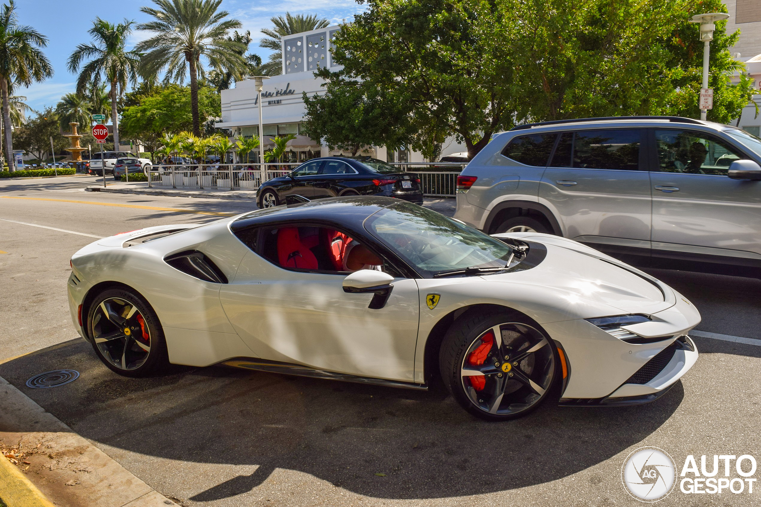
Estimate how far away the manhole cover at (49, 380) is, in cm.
448.8
